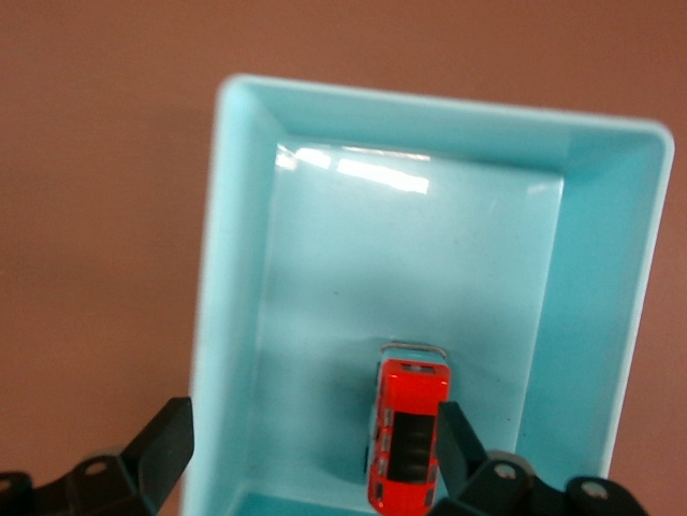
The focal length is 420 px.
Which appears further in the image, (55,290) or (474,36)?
(55,290)

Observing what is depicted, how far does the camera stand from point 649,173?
0.736 ft

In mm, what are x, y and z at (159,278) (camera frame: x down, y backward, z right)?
(16, -340, -153)

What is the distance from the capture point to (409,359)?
29.7 cm

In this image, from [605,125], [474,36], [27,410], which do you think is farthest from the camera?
[27,410]

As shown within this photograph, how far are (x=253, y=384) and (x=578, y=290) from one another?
0.834ft

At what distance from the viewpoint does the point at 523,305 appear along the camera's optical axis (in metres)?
0.32

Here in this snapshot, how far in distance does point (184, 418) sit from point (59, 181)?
0.957 feet

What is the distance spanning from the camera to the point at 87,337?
348 millimetres

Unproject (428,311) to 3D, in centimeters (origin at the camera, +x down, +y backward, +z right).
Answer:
(4.0, -32.7, 6.5)

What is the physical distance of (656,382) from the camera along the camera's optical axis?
0.32m

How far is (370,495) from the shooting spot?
0.953ft

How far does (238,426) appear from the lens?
0.32m

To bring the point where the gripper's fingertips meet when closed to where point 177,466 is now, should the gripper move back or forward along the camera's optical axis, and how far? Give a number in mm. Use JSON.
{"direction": "back", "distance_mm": 27}

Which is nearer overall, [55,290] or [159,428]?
[159,428]

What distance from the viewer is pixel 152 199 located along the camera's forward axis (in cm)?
33.5

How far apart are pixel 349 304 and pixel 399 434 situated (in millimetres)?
103

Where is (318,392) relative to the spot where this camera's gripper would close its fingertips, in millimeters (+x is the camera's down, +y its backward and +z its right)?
(49, -175, -12)

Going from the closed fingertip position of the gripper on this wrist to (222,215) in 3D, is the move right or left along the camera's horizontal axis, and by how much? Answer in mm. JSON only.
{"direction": "left", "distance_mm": 60}

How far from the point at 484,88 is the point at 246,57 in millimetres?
185

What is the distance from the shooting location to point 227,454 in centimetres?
30.1

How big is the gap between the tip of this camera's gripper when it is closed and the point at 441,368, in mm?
148

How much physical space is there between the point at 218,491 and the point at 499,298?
0.25m

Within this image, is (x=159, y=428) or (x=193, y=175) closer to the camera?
(x=159, y=428)

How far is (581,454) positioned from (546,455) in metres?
0.04

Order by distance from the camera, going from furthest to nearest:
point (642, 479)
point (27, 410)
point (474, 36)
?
point (27, 410) > point (642, 479) > point (474, 36)

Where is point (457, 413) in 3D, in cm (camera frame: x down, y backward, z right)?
(5.0, -13.6, 3.7)
